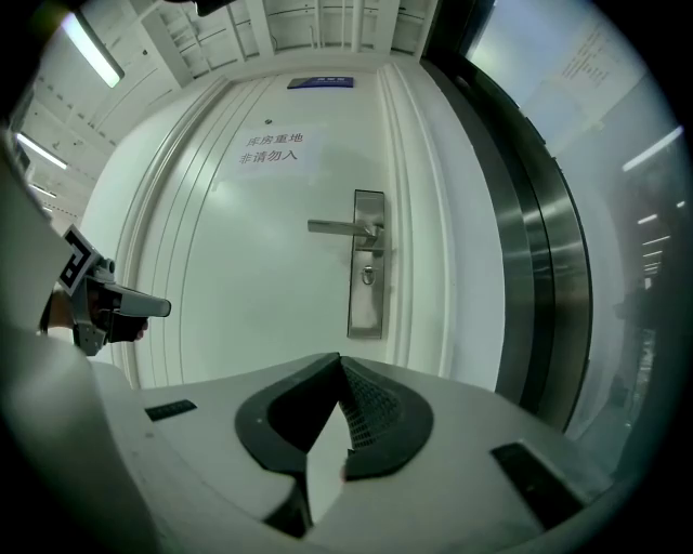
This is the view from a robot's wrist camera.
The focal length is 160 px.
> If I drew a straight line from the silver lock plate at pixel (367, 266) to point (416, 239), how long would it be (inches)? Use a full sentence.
The distance of the silver lock plate at pixel (367, 266) from point (416, 239) is about 4.6 inches.
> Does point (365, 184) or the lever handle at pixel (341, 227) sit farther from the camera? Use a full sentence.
Of point (365, 184) and the lever handle at pixel (341, 227), the one with the larger depth is point (365, 184).
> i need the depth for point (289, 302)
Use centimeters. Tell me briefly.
From the lens, point (289, 302) is about 33.2 centimeters away.
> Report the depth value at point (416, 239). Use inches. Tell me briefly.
The distance from the camera to point (416, 239) is 12.6 inches.
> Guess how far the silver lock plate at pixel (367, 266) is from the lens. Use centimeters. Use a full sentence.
Measured from the camera, the silver lock plate at pixel (367, 266) is 33.9 centimeters away.
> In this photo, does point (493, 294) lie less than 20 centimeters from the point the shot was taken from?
No.
